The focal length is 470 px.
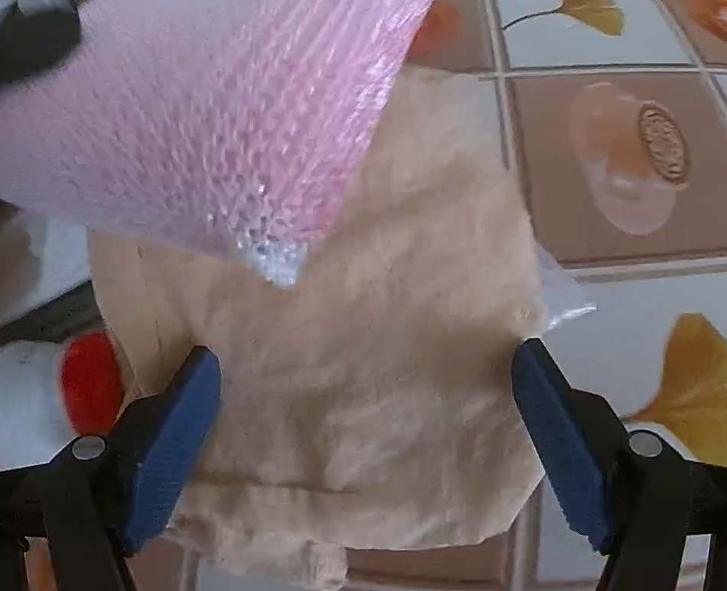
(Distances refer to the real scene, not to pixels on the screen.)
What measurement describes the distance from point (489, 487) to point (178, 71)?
11.3 cm

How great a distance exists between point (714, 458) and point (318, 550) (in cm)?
11.2

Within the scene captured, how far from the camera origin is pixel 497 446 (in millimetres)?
111

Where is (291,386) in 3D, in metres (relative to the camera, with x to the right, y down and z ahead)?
(-0.018, 0.023, 0.118)

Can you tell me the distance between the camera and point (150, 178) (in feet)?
0.214

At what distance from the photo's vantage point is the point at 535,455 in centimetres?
10.9

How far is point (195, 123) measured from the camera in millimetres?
63

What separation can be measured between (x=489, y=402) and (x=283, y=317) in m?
0.056

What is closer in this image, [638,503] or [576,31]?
[638,503]

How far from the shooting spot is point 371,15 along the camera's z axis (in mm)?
74

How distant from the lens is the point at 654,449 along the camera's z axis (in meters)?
0.071

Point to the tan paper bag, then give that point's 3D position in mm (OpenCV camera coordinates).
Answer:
[368, 362], at (1, 17, 118)

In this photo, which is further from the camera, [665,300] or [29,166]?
[665,300]

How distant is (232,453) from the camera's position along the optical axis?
0.117 m

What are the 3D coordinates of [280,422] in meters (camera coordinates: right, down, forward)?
(-0.021, 0.033, 0.117)

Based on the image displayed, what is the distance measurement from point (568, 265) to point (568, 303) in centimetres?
1.4

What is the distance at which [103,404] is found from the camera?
0.378 feet

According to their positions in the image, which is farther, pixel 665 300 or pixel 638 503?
pixel 665 300

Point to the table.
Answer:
(661, 24)
